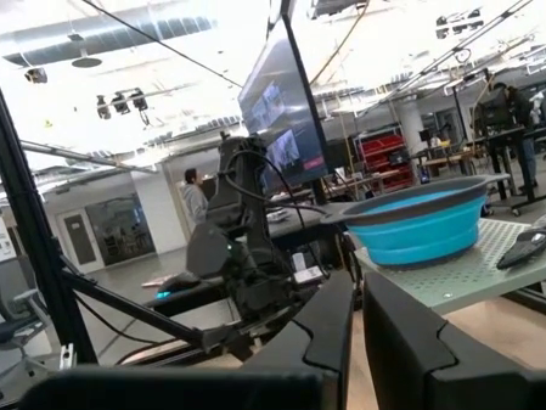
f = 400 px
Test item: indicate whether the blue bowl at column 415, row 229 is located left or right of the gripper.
right

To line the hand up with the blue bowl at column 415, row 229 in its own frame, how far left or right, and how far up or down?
right by 3.5 inches, then down by 4.1 inches

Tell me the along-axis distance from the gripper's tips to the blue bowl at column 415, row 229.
approximately 12.1 inches

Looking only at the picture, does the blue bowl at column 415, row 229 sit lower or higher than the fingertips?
higher

